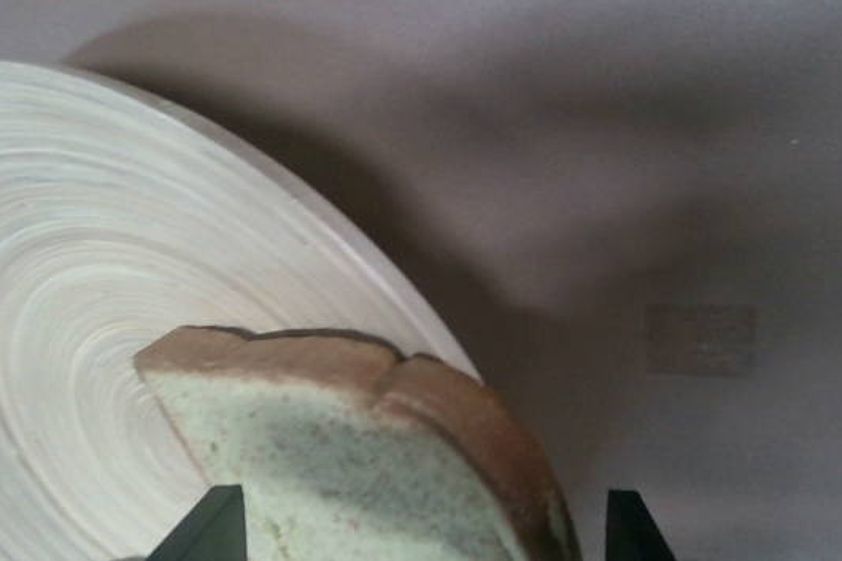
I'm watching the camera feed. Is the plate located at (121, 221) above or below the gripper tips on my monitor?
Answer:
In the picture, the plate located at (121, 221) is above the gripper tips.
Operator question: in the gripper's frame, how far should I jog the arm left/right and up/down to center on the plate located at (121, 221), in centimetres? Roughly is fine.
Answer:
In gripper coordinates, pointing the fingers straight at the plate located at (121, 221) calls for a shift of 10 cm left and 7 cm up.
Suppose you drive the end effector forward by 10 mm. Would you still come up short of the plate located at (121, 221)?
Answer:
Yes.
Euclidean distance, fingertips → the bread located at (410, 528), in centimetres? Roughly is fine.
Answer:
The fingertips are 1 cm from the bread located at (410, 528).
